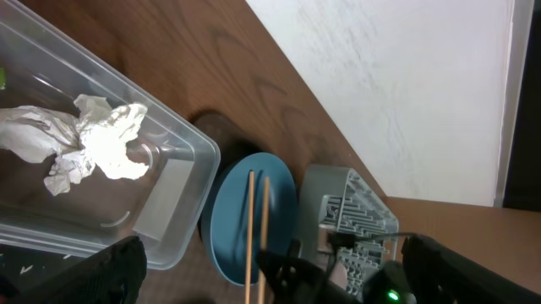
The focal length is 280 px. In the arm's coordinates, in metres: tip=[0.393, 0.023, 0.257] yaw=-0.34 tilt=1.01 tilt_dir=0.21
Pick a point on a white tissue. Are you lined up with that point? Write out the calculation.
White tissue: pixel (42, 132)
Going straight down, the gripper lands at: (44, 187)
Offset right in the image: about -0.010 m
Offset up in the image: about 0.049 m
Image right, in the arm's axes = (cos(yaw), sin(yaw)) = (cos(-0.34), sin(-0.34)) = (0.943, -0.333)
Image up, in the arm's axes = (-sin(yaw), cos(yaw)) = (0.333, 0.943)
Move = offset right * image right + offset up * image up = -0.010 * (0.943, -0.333) + 0.049 * (0.333, 0.943) = (0.007, 0.050) m
Goal = tip + move = (0.393, 0.023) + (0.007, 0.050) = (0.400, 0.073) m
Distance to move = sqrt(0.007^2 + 0.050^2) = 0.050 m
Lined up (within 0.02 m)? 0.050 >= 0.02, so no
